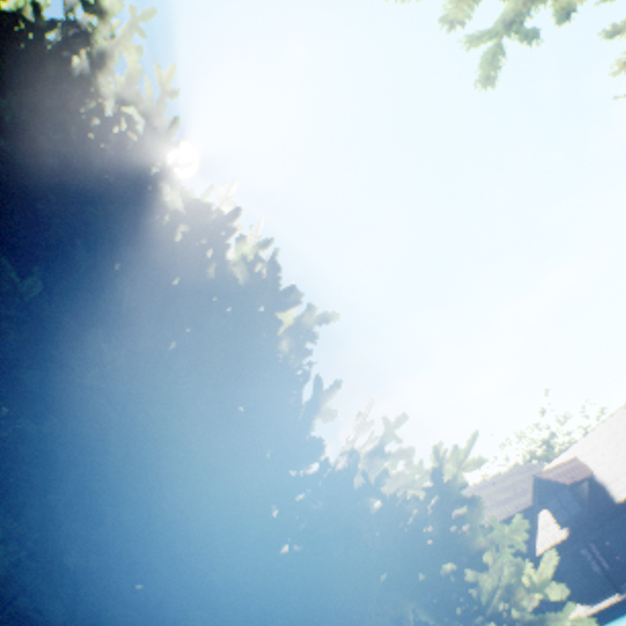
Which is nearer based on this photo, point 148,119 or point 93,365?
point 93,365

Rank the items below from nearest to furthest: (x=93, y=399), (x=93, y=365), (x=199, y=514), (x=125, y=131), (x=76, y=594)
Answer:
(x=76, y=594)
(x=199, y=514)
(x=93, y=365)
(x=93, y=399)
(x=125, y=131)

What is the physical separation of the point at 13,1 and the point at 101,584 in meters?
6.72

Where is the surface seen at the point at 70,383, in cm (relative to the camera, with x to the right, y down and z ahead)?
(-166, 52, 463)

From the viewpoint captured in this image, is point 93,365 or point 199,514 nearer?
point 199,514

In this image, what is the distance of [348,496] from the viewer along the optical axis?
16.4 feet

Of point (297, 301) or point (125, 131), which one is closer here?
point (297, 301)

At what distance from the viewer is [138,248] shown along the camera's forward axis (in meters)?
5.64

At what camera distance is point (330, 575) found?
11.6 feet

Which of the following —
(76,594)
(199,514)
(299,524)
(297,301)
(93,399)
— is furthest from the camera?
(297,301)

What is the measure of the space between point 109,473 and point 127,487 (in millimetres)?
157

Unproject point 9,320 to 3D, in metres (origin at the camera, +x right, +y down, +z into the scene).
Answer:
(-2.19, 0.09, 4.96)

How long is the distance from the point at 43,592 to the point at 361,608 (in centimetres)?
167

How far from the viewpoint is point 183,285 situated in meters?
6.01

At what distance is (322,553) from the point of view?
13.6 feet

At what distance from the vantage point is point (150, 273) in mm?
5913

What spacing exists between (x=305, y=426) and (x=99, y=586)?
1605 mm

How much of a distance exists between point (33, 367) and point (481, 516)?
3539 millimetres

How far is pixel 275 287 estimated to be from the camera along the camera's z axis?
17.8 feet

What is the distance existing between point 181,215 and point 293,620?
133 inches

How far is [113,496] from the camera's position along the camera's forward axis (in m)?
4.51

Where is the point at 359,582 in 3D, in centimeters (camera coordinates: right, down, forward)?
(26, 154, 355)

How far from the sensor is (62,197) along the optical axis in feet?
20.8
